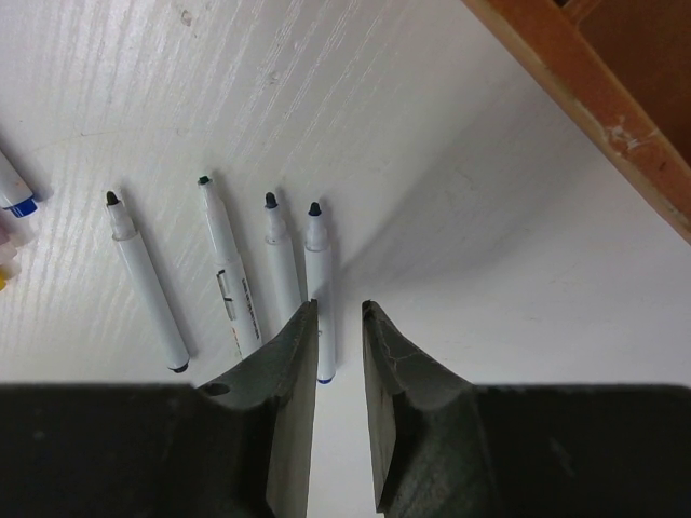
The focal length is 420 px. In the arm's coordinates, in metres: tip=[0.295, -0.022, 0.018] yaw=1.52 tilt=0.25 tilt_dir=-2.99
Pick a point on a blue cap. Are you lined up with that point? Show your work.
Blue cap: at (25, 207)
Going straight down, the gripper lands at: (341, 291)
Offset right in the image ~ -0.105 m
Offset up in the image ~ 0.035 m
Image right, in the arm's axes = (cos(yaw), sin(yaw)) = (cos(1.52), sin(1.52)) = (0.051, 0.999)
Image up, in the arm's axes = (-sin(yaw), cos(yaw)) = (-0.999, 0.051)
Move = offset right * image right + offset up * image up = -0.105 * (0.051, 0.999) + 0.035 * (-0.999, 0.051) = (-0.040, -0.103) m
New position = tip + move = (0.295, -0.022) + (-0.040, -0.103) = (0.255, -0.125) m
Length of the move = sqrt((-0.040)**2 + (-0.103)**2) = 0.110 m
Lined up (within 0.02 m)? 0.110 >= 0.02, so no
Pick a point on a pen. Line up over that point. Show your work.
Pen: at (135, 258)
Going straight down, the gripper lands at: (341, 291)
Offset right in the image ~ -0.073 m
Offset up in the image ~ 0.015 m
Image right, in the arm's axes = (cos(yaw), sin(yaw)) = (cos(1.52), sin(1.52)) = (0.051, 0.999)
Image up, in the arm's axes = (-sin(yaw), cos(yaw)) = (-0.999, 0.051)
Move = offset right * image right + offset up * image up = -0.073 * (0.051, 0.999) + 0.015 * (-0.999, 0.051) = (-0.019, -0.072) m
New position = tip + move = (0.295, -0.022) + (-0.019, -0.072) = (0.276, -0.094) m
Length of the move = sqrt((-0.019)**2 + (-0.072)**2) = 0.074 m
Lined up before the move (within 0.02 m)? 0.074 >= 0.02, so no
